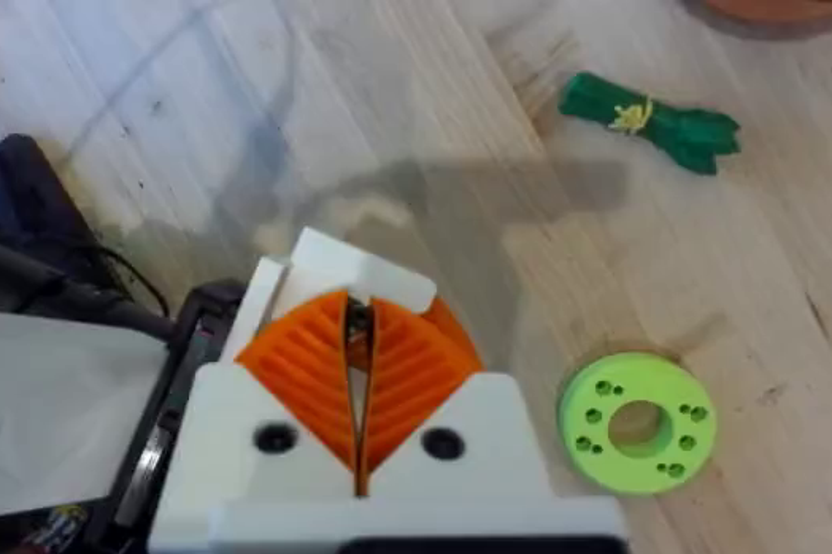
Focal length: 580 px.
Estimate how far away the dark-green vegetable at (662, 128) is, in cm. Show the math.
Physical size ~ 9.8 cm
Edge pixels: (561, 98), (738, 151)
Apparent size = sqrt((738 - 561)**2 + (151 - 98)**2) = 185 px
Distance from the camera = focal length * physical size / apparent size = 580 * 9.8 / 185 = 30.7 cm
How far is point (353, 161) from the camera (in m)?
0.37
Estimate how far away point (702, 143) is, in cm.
32.1
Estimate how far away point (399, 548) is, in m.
0.09
